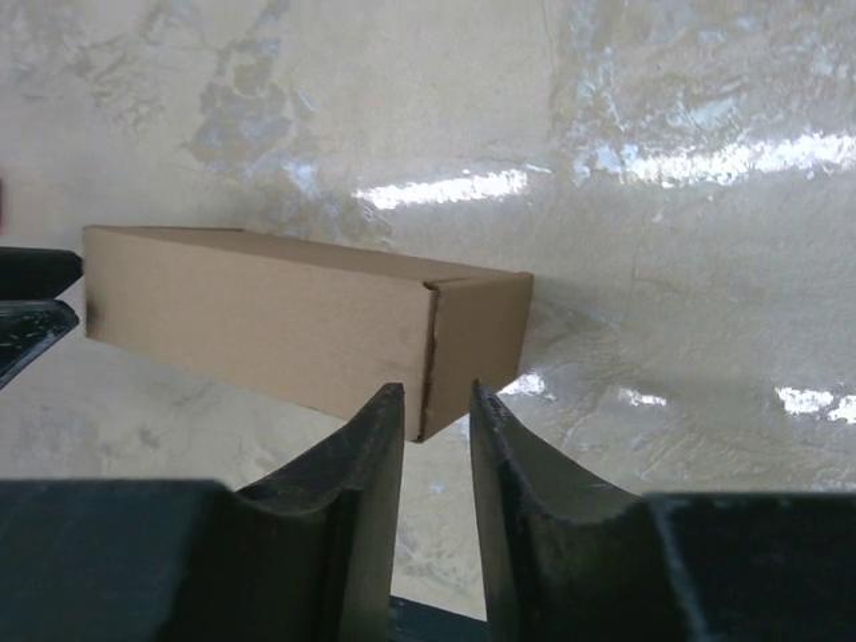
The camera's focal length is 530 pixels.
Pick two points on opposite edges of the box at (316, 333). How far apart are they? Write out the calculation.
True size ≈ 19.6 cm
Edge pixels: (88, 299), (518, 364)
Apparent size = √((518 − 88)² + (364 − 299)²) = 435 px
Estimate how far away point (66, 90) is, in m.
0.370
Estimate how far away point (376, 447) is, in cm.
9.6
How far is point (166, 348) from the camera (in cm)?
21.5
